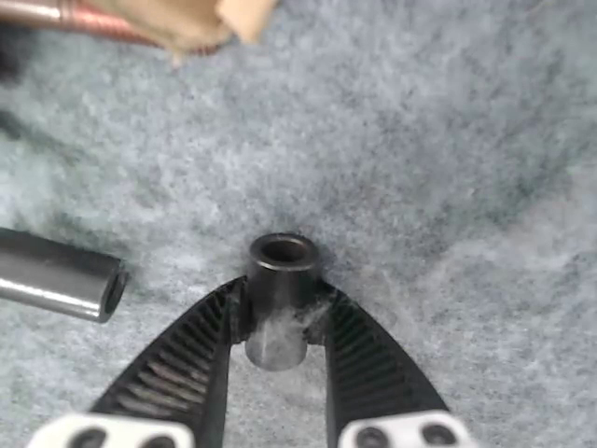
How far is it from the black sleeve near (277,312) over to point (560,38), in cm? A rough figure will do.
Approx. 9 centimeters.

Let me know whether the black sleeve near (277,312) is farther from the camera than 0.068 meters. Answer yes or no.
Yes.

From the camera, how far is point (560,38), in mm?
Approx. 89 millimeters.

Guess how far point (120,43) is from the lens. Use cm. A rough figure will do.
Approx. 9 centimeters.

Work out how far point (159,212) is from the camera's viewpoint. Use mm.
Approx. 112 millimeters.

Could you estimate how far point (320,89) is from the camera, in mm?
Approx. 96 millimeters.

